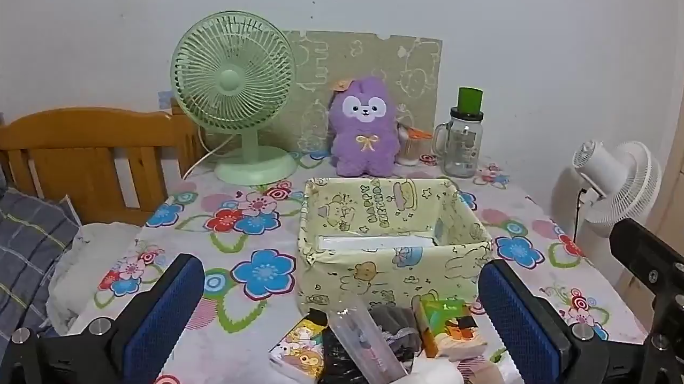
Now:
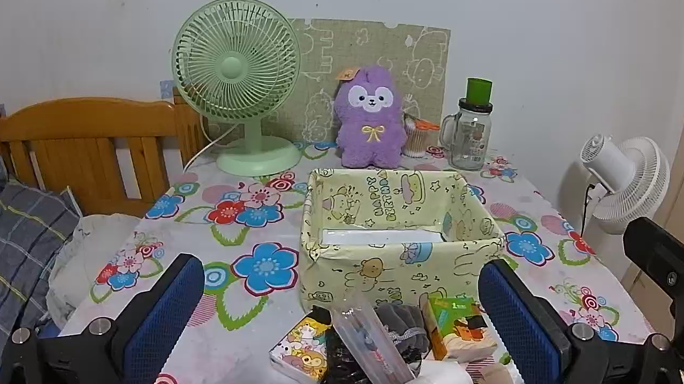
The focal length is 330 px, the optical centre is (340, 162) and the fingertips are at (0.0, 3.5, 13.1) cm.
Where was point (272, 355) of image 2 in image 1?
[272, 356]
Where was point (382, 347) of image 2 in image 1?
[376, 346]
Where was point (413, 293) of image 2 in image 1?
[405, 295]
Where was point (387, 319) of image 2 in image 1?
[380, 319]
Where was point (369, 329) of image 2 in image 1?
[363, 328]
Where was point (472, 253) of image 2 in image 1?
[462, 257]
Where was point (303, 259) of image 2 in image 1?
[300, 264]
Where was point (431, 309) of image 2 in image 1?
[423, 311]
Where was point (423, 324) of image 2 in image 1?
[415, 325]
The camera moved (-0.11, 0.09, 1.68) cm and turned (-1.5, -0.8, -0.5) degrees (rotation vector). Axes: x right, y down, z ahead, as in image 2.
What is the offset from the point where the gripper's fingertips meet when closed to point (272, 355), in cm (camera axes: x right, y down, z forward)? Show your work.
In image 1: (272, 356)
Lens distortion: too large to triangulate
Estimated depth: about 24.2 cm
Right of the camera: about -5.7 cm
Down from the camera: about 16.4 cm
From the fingertips = (right, down, depth) - fingertips = (-5.7, 16.4, 24.2) - (0.0, 3.5, 13.1) = (-5.7, 12.9, 11.1) cm
Between the fingers? no
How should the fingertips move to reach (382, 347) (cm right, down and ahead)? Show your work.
In image 1: (376, 346)
Lens distortion: noticeable, but triangulation still works here
Corrected for the turn = (376, 346) rotated by (1.5, 0.8, 0.5) degrees = (379, 335)
Shift in y = 335 - 347 = -12 px
Pixels from centre = 335 - 162 = 173 px
Depth = (focal length * move down - pixels from centre * move ahead) / shift = (330 * 0.09 - 173 * 1.68) / (-12) = (29.7 - 290.64) / (-12) = -260.94 / (-12) = 21.7 cm
Right of the camera: about 3.2 cm
Down from the camera: about 13.8 cm
From the fingertips = (right, down, depth) - fingertips = (3.2, 13.8, 21.7) - (0.0, 3.5, 13.1) = (3.2, 10.3, 8.6) cm
Between the fingers? no
